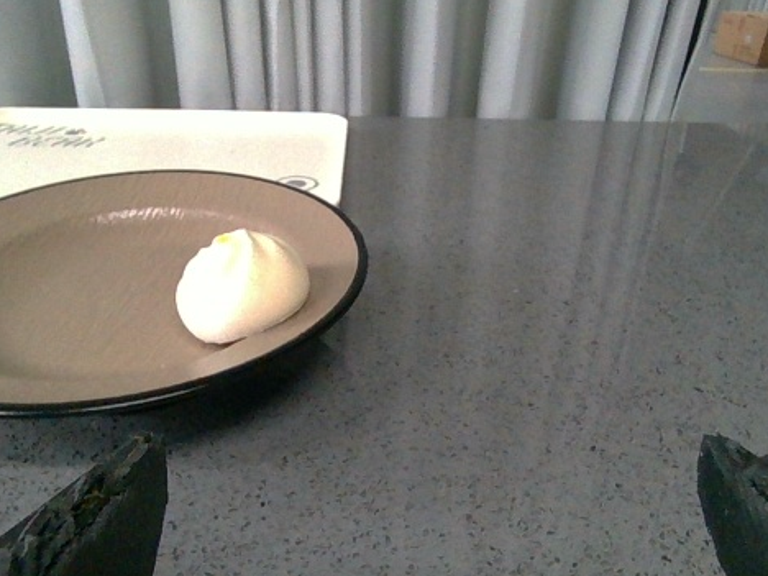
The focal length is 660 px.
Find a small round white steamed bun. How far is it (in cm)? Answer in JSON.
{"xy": [242, 284], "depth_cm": 25.8}
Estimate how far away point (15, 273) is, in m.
0.328
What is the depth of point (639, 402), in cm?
29.4
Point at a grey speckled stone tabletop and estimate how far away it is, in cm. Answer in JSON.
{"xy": [548, 381], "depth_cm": 30.6}
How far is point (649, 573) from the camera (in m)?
0.216
